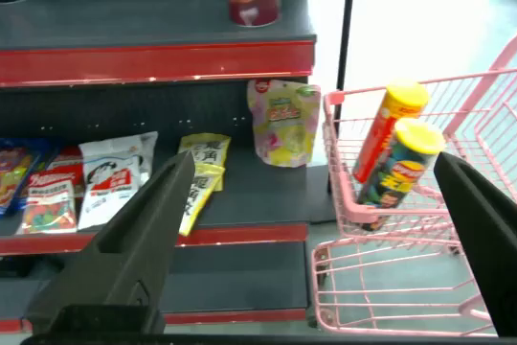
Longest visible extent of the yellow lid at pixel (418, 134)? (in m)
0.069 m

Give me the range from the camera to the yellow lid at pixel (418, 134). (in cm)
42.0 cm

